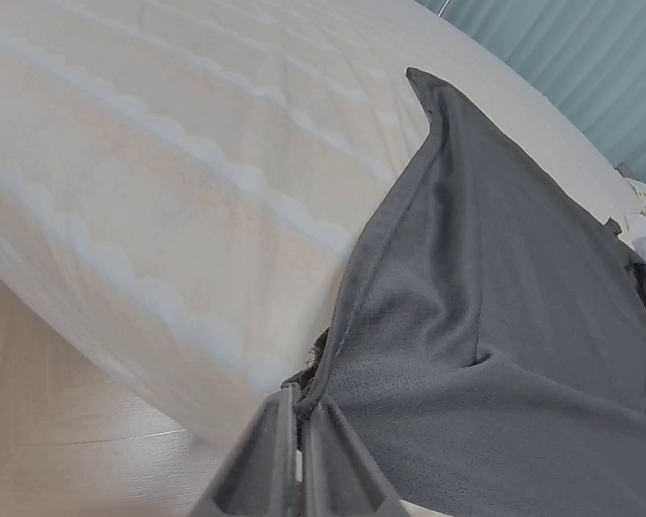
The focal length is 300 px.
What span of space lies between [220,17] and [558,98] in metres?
1.751

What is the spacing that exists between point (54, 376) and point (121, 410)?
0.407ft

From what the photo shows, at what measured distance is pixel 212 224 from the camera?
0.134 meters

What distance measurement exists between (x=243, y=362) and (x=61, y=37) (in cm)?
27.3

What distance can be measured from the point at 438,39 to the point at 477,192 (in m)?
0.618

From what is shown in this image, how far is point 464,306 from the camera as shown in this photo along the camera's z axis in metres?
0.153

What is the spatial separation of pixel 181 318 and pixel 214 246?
0.114ft

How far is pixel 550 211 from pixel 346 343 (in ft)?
1.063

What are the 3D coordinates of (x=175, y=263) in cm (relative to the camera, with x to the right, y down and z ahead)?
(-6.4, 0.2, 12.1)

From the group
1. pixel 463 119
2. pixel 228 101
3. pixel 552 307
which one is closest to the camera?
pixel 228 101

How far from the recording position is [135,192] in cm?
12.5

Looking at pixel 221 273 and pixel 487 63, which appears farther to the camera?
pixel 487 63

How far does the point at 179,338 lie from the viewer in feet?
0.389

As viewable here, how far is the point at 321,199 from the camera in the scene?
16.8 centimetres

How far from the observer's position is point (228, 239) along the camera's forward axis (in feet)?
0.439

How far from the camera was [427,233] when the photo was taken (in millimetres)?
182

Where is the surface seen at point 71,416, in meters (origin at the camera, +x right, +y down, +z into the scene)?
(-0.381, 0.250, 0.342)

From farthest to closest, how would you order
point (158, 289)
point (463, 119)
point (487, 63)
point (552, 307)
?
point (487, 63) > point (463, 119) > point (552, 307) > point (158, 289)

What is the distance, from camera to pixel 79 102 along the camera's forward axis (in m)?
0.130

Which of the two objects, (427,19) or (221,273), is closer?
(221,273)

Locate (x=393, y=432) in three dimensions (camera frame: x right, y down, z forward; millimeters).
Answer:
(31, 73, 117)

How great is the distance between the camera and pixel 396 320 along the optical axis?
0.134m
